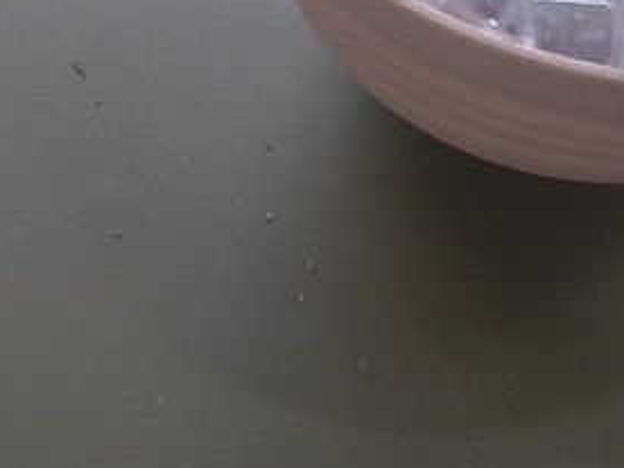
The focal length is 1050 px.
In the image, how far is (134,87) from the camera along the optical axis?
32.0 cm

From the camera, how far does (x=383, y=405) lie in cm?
27.5

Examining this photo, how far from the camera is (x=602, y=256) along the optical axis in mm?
301

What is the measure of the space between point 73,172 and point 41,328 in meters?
0.05

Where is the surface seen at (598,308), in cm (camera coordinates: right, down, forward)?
(7.7, 2.0, 29.3)

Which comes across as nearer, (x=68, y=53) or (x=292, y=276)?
(x=292, y=276)

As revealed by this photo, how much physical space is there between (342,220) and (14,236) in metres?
0.09

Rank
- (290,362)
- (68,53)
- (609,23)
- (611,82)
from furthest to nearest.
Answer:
(68,53) → (290,362) → (609,23) → (611,82)

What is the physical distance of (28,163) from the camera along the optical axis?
304 millimetres

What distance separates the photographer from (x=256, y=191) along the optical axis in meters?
0.30

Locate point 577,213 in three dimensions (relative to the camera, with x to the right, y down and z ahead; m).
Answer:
(0.076, -0.006, 0.308)

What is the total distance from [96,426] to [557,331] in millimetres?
123

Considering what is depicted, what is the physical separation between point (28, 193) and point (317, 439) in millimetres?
108

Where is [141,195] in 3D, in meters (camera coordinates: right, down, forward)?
(-0.049, -0.011, 0.301)

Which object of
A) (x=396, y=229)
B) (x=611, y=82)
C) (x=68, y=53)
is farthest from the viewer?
(x=68, y=53)

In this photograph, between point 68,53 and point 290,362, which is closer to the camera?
point 290,362

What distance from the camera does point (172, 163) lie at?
1.008ft

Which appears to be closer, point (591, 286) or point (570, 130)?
point (570, 130)

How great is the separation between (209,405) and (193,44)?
0.392 ft

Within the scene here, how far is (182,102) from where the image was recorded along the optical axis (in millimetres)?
318

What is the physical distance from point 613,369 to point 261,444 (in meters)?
0.09

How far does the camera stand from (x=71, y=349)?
0.907 ft

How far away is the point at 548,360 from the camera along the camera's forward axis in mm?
285
